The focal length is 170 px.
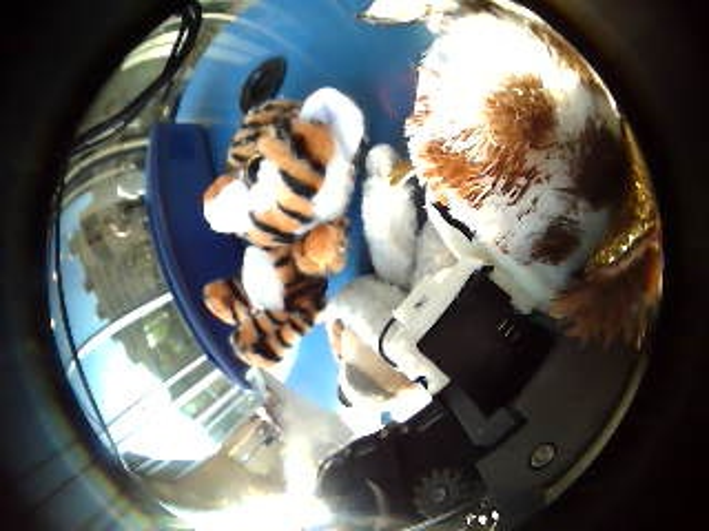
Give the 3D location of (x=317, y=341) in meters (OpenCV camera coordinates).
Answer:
(-0.044, 0.100, 0.195)

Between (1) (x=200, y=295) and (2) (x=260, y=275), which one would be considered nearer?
(2) (x=260, y=275)

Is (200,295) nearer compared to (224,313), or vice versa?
(224,313)

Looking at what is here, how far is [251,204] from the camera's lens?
0.071 m

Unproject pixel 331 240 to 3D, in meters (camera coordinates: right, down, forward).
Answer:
(-0.010, -0.009, 0.073)

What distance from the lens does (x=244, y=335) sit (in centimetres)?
8.2

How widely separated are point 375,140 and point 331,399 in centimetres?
37.1

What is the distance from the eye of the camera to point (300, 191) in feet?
0.223

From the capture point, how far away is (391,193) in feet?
0.291

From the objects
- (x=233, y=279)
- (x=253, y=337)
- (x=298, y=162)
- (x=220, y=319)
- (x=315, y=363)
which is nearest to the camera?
(x=298, y=162)

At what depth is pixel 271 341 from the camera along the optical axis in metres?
0.088

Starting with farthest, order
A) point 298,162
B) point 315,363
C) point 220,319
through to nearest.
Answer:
point 315,363 > point 220,319 > point 298,162

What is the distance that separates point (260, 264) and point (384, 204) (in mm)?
83

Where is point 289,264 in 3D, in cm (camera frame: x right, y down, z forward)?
(-3.8, 0.2, 9.6)

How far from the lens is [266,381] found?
9.292 feet

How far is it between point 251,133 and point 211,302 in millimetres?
115

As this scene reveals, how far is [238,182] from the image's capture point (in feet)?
0.224

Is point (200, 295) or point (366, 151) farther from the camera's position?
point (200, 295)

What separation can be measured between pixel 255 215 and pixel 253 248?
34 mm

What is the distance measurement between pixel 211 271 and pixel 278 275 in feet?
0.389

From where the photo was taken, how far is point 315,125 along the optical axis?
61 millimetres

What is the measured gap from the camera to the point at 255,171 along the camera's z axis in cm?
6.6

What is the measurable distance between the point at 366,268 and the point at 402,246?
0.042m
